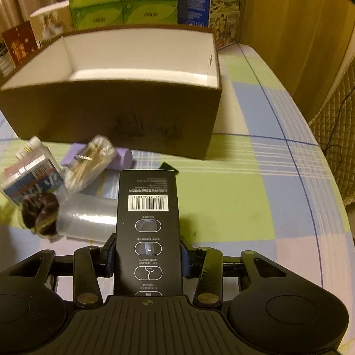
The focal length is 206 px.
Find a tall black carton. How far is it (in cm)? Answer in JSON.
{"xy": [148, 231], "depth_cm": 12.1}
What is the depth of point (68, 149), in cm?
30.9
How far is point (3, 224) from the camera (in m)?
0.245
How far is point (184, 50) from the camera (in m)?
0.345
